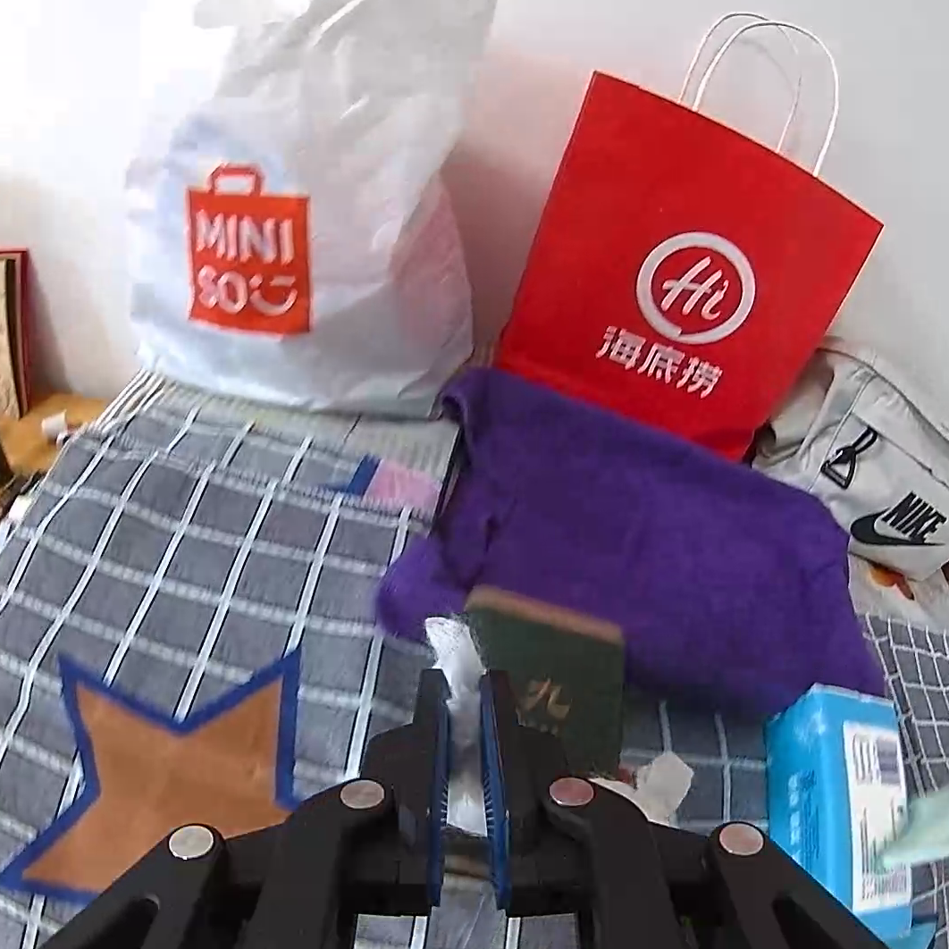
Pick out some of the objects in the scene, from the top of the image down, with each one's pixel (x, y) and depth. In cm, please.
red paper bag: [682, 272], 31.4 cm
purple towel: [725, 583], 37.0 cm
dark green book: [565, 667], 23.0 cm
blue tissue box: [837, 791], 22.3 cm

